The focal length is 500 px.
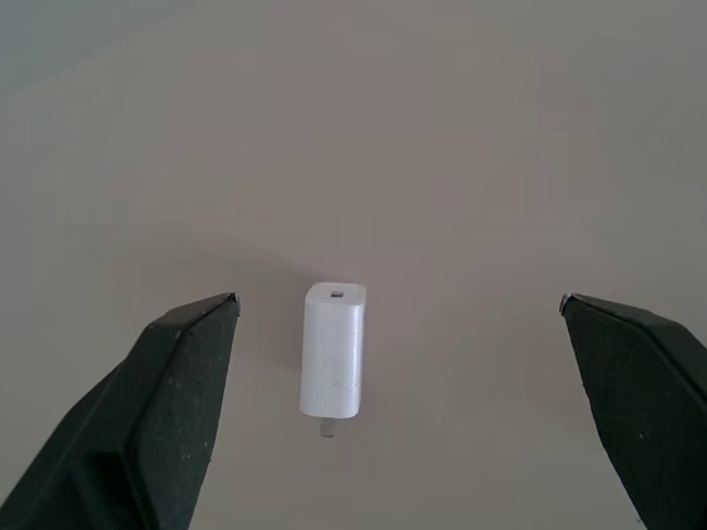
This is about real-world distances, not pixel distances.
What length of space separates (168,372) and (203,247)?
154 millimetres

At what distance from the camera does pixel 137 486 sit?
0.198 feet

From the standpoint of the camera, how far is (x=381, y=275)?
0.21m

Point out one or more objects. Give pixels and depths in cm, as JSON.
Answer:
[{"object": "charger", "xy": [334, 366], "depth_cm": 18.2}]

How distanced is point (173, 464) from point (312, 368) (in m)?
0.12

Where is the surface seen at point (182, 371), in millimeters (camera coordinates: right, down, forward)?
(-25, 16, 73)

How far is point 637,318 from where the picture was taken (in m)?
0.08

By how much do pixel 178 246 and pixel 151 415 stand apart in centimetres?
16.4

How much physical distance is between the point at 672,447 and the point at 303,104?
178mm

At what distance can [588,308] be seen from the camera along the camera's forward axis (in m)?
0.09

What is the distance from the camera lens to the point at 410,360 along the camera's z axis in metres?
0.21

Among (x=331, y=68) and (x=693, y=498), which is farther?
(x=331, y=68)

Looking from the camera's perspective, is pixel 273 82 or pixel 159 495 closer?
pixel 159 495

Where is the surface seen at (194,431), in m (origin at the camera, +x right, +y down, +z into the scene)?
(-0.025, 0.026, 0.077)

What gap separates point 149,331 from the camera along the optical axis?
0.251 feet

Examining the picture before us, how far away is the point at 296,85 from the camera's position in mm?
205

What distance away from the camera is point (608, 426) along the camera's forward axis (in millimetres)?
86

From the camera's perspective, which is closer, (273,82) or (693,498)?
(693,498)
